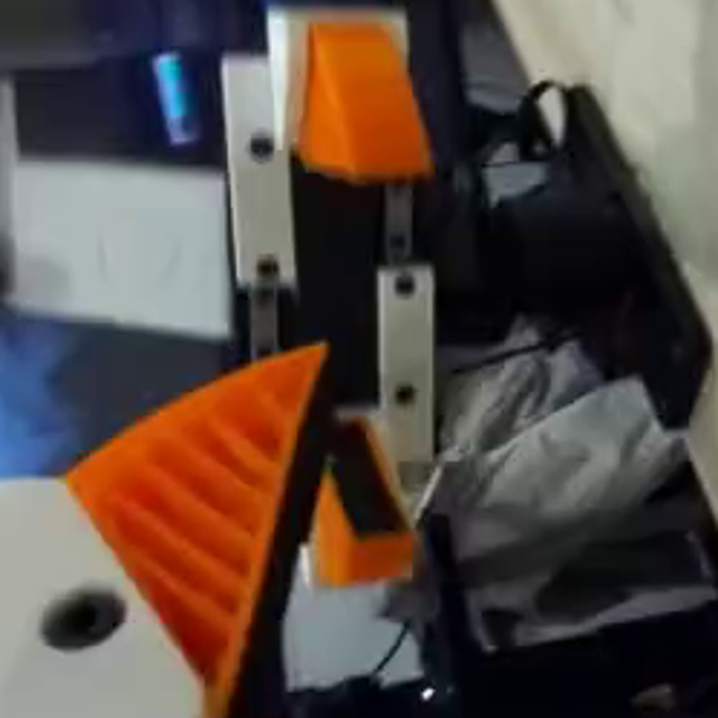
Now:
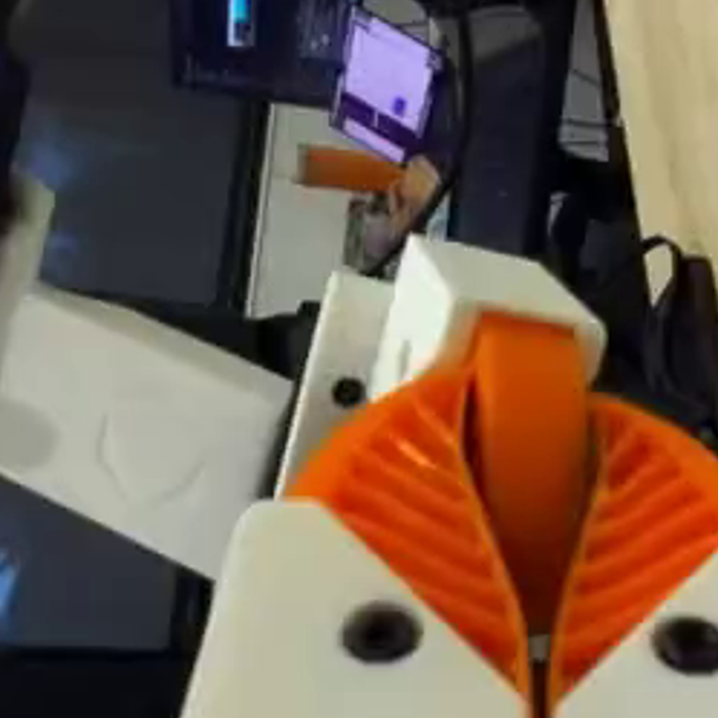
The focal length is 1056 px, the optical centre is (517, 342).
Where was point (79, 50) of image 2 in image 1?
hidden
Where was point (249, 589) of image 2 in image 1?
on the gripper
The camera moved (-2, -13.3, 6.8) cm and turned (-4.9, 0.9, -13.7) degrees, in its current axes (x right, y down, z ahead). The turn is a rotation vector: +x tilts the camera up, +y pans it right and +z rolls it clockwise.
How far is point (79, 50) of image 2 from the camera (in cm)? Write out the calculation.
Match in image 1: hidden, so can't triangulate
Estimated depth ≈ 187.4 cm
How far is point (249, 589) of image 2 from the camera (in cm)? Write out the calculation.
Match in image 1: it moves with the camera, so can't triangulate
Estimated depth ≈ 11.5 cm
